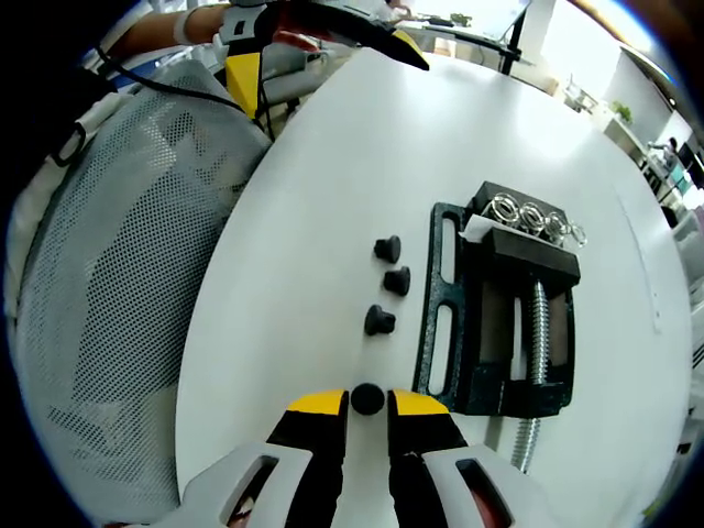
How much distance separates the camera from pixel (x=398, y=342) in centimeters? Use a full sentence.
In this image, the depth of pixel (x=398, y=342) is roughly 14 centimeters.
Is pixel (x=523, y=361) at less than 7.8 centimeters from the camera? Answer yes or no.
no
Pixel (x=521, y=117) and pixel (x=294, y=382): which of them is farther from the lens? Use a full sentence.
Depth comparison of pixel (x=521, y=117) and pixel (x=294, y=382): the farther is pixel (x=521, y=117).
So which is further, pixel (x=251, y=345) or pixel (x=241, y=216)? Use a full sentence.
Between pixel (x=251, y=345) and pixel (x=241, y=216), the more distant from the lens is pixel (x=241, y=216).
